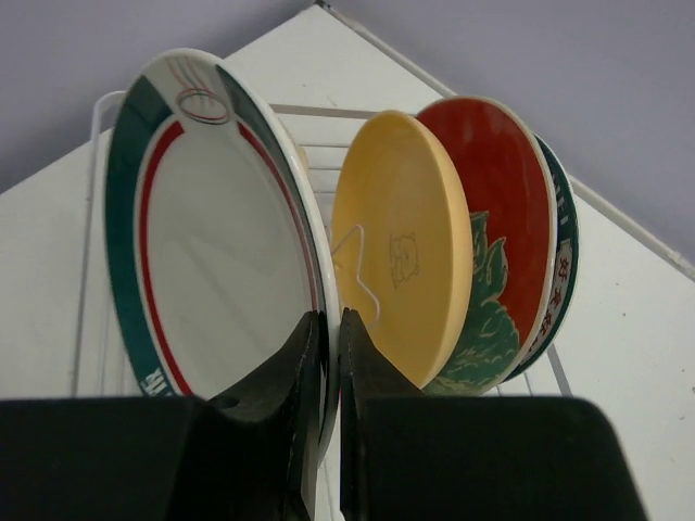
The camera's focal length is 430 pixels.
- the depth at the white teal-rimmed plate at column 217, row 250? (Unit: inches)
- 8in.
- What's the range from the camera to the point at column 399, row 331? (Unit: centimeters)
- 27cm.
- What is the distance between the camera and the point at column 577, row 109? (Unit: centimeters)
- 51cm.
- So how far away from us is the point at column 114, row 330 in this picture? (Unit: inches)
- 13in.
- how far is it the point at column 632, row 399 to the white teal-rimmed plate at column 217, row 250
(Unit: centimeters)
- 44cm.
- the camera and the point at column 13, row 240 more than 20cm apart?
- Yes.
